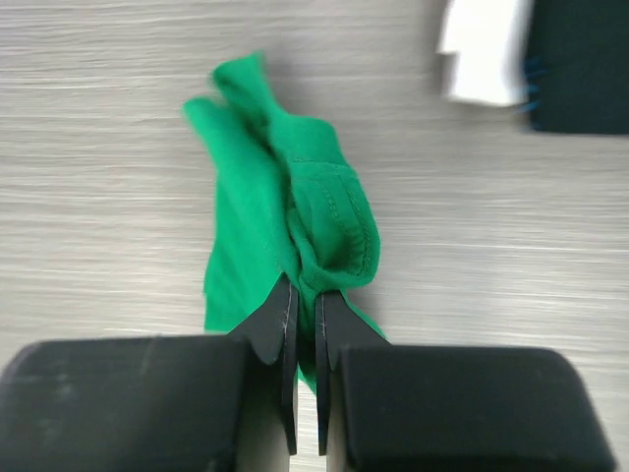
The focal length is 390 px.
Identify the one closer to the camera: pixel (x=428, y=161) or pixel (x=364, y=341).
pixel (x=364, y=341)
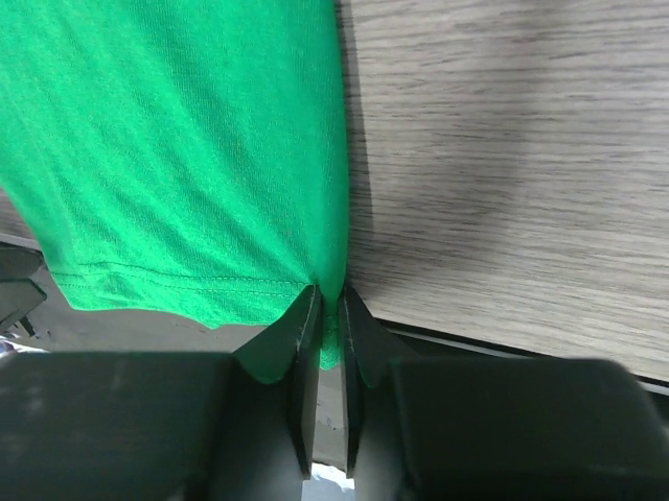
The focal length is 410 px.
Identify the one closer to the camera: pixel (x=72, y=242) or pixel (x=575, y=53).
pixel (x=575, y=53)
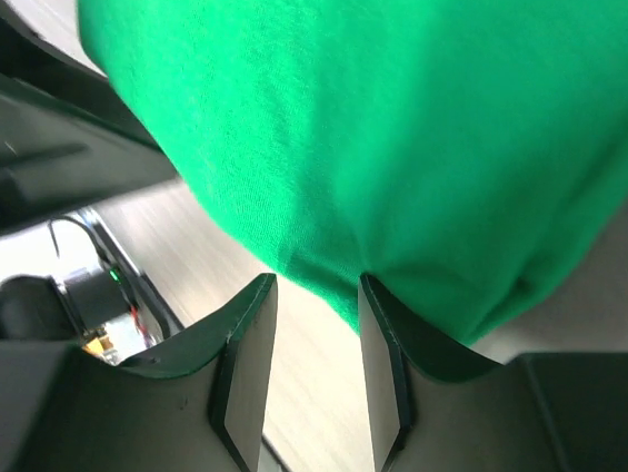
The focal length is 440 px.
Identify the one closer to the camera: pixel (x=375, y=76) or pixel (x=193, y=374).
pixel (x=193, y=374)
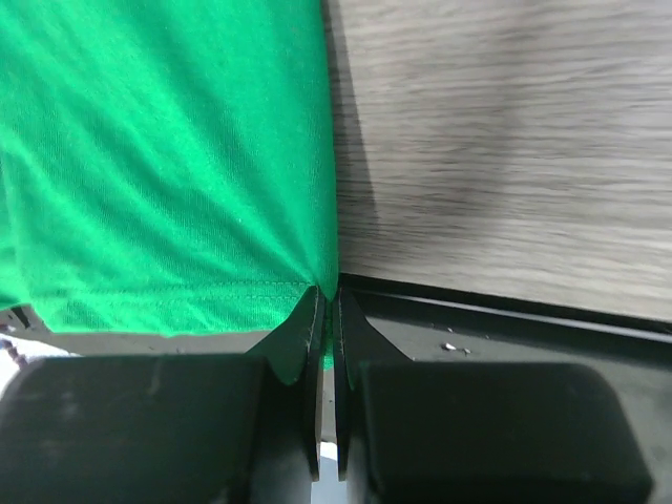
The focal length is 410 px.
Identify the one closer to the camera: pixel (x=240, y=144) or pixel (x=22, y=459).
pixel (x=22, y=459)
